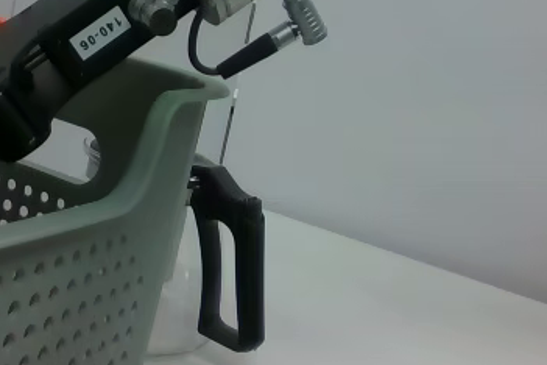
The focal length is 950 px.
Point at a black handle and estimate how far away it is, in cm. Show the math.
Position in the image: (218, 201)
Edges: (227, 172), (227, 347)
Span in the image = 347 - 172 = 175 px
Actual span ≈ 10.4 cm
Depth = focal length · actual span / span in the image = 950 · 10.4 / 175 = 56.5 cm
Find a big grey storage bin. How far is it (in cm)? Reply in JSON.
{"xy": [25, 303], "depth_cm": 28.6}
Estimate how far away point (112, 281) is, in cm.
33.6
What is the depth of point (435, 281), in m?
0.85
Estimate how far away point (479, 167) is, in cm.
88.2
